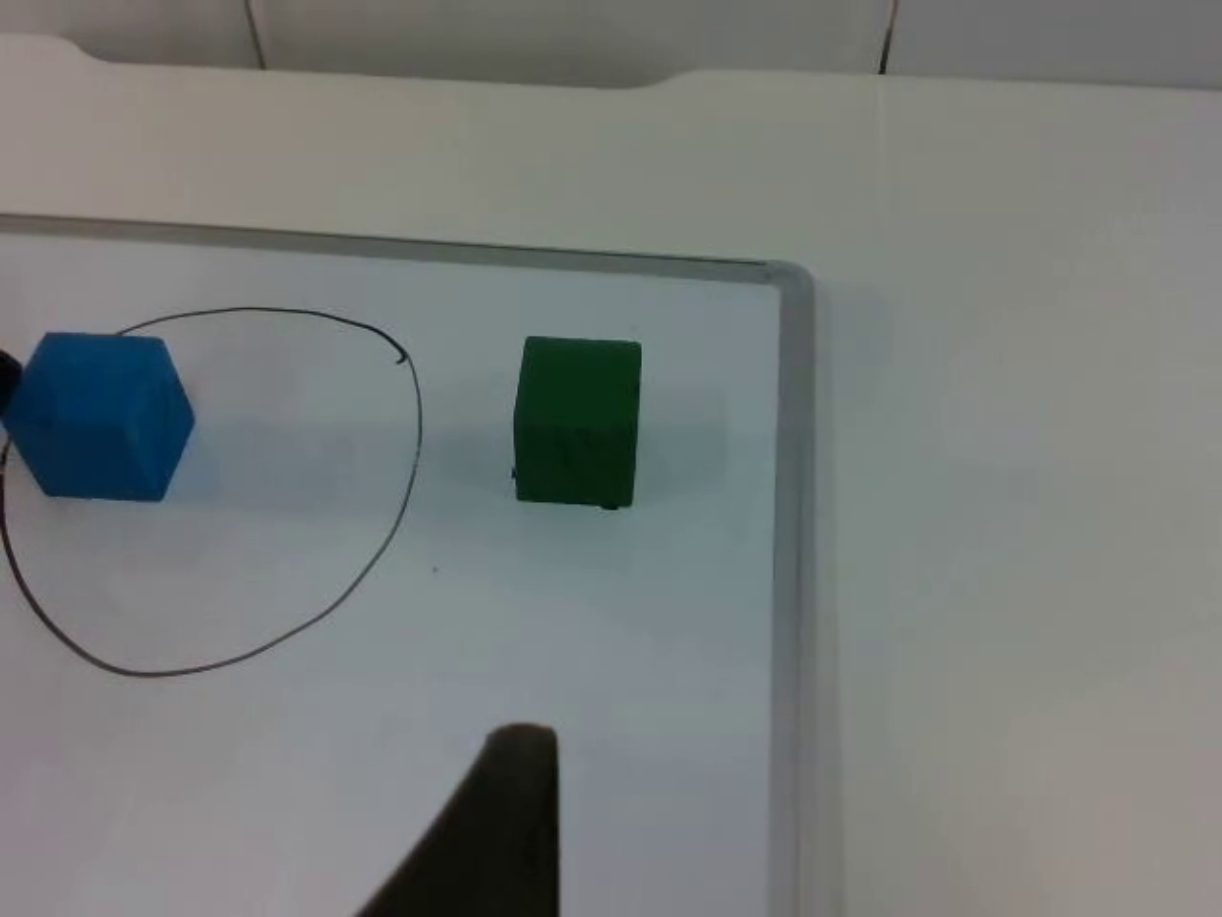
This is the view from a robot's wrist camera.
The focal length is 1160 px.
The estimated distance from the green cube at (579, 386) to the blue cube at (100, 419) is 18.4 cm.
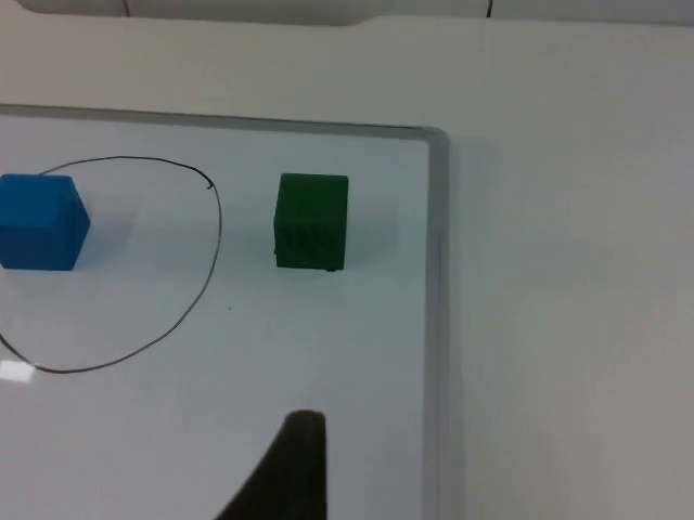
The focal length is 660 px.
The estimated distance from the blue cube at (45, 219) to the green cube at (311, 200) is 17.6 cm.
